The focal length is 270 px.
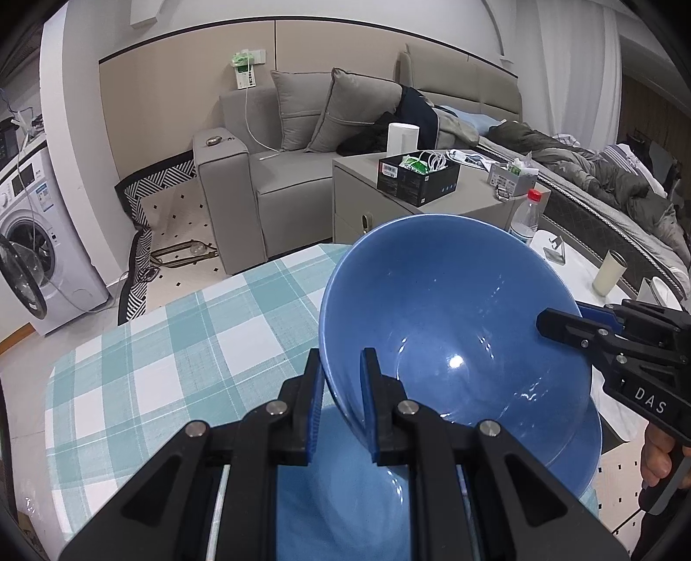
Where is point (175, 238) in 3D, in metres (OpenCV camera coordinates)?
(-0.991, -0.253, 1.315)

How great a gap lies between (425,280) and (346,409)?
118mm

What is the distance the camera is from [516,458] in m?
0.050

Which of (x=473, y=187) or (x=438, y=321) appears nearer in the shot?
(x=438, y=321)

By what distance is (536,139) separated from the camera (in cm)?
115.5

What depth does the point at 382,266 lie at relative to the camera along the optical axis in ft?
0.548

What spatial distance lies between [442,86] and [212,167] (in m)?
1.843

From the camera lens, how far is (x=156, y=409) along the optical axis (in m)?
0.251

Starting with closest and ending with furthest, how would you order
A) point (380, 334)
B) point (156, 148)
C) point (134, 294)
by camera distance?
1. point (380, 334)
2. point (134, 294)
3. point (156, 148)

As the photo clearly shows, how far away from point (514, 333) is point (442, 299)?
0.063 metres

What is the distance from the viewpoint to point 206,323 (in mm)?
358

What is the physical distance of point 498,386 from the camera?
157 mm

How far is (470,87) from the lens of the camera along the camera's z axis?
1.679 m

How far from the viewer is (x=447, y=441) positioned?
60 mm

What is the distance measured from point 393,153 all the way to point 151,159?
1366 mm

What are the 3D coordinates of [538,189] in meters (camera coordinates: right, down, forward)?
(0.694, -0.332, 0.739)

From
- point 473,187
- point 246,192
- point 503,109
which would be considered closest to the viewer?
point 473,187

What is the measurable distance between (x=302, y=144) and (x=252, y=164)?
310 mm

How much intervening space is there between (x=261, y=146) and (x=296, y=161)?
1.178ft

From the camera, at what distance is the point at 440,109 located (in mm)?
1186

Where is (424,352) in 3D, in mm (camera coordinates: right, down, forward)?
(56, 52, 180)

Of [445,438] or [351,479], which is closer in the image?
[445,438]

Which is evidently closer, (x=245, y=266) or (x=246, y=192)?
(x=246, y=192)
